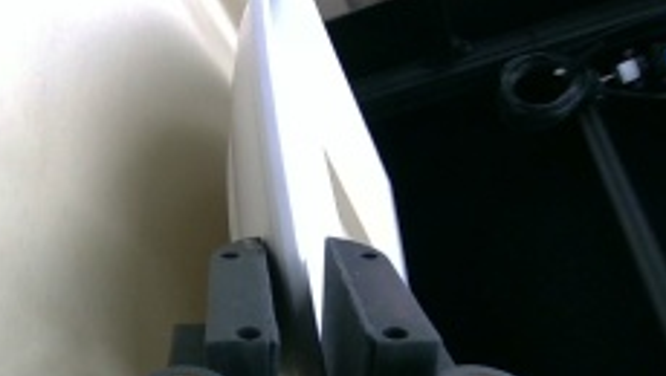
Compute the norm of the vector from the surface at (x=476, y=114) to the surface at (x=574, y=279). It's about 1.4 ft.
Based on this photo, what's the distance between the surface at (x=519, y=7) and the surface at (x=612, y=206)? About 1.6 ft apart.
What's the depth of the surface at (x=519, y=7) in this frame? Roughly 4.8 ft from the viewpoint.
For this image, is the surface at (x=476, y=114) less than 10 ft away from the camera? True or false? True.
